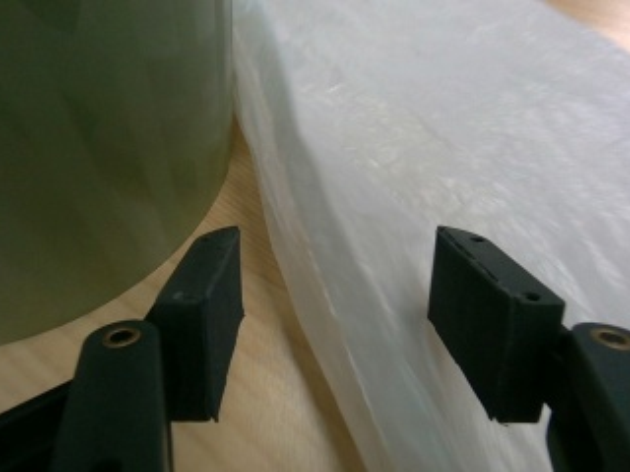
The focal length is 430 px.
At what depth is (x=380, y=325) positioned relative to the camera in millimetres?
106

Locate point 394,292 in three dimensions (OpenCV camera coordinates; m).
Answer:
(0.021, 0.015, 0.117)

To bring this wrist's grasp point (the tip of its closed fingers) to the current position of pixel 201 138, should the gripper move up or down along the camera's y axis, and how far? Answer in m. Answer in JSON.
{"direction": "up", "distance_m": 0.036}

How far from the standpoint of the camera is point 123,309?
5.02 inches

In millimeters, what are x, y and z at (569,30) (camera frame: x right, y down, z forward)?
(129, -105, 221)

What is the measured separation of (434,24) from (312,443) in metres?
0.200

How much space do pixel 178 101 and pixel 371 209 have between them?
0.068m

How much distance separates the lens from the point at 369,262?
12.3 centimetres

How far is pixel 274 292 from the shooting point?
0.424 feet

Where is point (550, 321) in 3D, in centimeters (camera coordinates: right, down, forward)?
(3.8, 1.4, 7.1)

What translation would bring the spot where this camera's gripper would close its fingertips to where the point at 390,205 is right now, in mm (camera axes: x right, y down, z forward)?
(20, -17, 32)

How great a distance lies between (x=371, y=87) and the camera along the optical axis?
0.187 metres

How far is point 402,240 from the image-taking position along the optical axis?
0.133 metres

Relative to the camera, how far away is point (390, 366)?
9.8 centimetres

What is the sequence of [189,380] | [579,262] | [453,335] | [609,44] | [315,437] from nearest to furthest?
[189,380], [453,335], [315,437], [579,262], [609,44]

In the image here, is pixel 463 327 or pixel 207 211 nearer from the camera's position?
pixel 463 327

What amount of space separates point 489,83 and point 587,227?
0.080 m

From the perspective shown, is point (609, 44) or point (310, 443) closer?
point (310, 443)

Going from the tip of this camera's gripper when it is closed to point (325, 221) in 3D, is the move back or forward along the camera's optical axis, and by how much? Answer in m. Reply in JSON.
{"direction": "forward", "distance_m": 0.021}

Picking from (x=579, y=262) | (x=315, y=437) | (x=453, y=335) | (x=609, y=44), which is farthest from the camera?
(x=609, y=44)

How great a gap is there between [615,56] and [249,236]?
0.201 m

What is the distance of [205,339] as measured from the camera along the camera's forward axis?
2.75 inches

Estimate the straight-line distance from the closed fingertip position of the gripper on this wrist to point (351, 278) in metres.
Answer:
0.009

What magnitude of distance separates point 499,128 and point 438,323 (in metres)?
0.114

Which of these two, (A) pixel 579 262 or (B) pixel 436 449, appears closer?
(B) pixel 436 449

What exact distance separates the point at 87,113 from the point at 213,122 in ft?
0.165

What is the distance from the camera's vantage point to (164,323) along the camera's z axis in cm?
6.9
